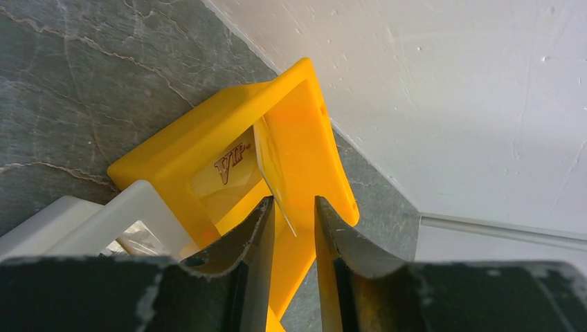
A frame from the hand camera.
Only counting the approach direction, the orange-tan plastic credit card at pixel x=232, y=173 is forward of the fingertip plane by 1.9 inches.
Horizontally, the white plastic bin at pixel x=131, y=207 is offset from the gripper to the left.
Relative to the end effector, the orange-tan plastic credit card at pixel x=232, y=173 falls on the left.
